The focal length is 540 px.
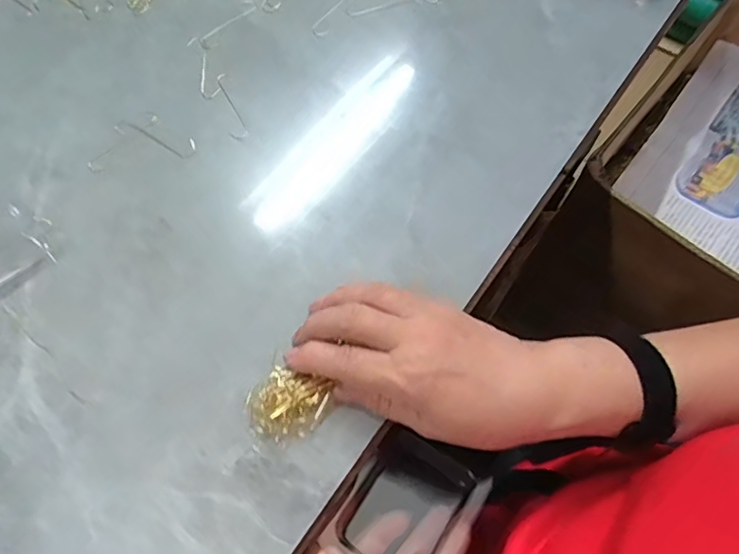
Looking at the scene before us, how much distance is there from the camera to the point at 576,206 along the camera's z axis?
559mm

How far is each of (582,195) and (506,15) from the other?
0.193 m

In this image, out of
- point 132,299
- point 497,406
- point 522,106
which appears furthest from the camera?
point 522,106

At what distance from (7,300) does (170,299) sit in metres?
0.102

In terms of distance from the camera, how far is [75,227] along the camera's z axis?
0.363 meters

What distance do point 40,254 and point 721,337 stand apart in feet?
1.404

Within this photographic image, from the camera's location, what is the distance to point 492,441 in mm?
292

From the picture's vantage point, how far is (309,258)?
362mm

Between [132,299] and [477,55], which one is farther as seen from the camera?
[477,55]

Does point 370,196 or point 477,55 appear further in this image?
point 477,55

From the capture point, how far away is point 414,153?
15.84 inches

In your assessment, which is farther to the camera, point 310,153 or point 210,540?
point 310,153

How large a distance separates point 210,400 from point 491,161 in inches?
10.21

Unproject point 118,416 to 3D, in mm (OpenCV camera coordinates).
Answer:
(-146, 81, 314)

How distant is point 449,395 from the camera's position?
0.919 ft

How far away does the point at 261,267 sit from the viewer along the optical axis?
0.357m

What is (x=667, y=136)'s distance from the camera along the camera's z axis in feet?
2.118

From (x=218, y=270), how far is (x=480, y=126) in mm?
224

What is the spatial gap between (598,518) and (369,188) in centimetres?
24.6

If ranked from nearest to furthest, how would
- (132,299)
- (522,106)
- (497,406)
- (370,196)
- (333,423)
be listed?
(497,406)
(333,423)
(132,299)
(370,196)
(522,106)

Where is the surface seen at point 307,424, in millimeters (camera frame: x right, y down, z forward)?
(-36, 84, 310)

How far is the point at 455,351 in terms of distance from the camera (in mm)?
288

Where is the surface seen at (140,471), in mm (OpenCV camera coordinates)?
(-128, 109, 302)
